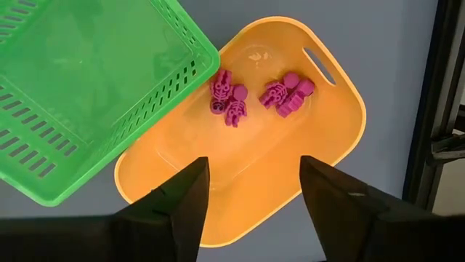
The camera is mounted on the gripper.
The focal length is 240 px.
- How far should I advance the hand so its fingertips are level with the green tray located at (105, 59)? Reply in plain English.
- Along the tool axis, the green tray located at (105, 59) sits beyond the tool tip by 8.8 cm.
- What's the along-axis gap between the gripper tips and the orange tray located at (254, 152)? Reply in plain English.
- Moving straight along its axis, the tool tip reaches the level of the orange tray located at (254, 152) after 9.7 cm.
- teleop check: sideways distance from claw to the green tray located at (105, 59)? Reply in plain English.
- Relative to the jaws, the side-to-side position of the green tray located at (105, 59) is 10.4 cm left.
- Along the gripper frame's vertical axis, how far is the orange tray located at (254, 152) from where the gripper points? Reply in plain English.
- The up/down move of the end effector in its own frame that lines it up with the orange tray located at (254, 152) is 3.8 cm down.
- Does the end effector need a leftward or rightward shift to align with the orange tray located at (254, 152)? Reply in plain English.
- The side of the gripper that the orange tray located at (254, 152) is on is the right.
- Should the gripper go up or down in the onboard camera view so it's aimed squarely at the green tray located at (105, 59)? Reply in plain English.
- To aim directly at the green tray located at (105, 59), the end effector must shift, in its own camera frame, up.
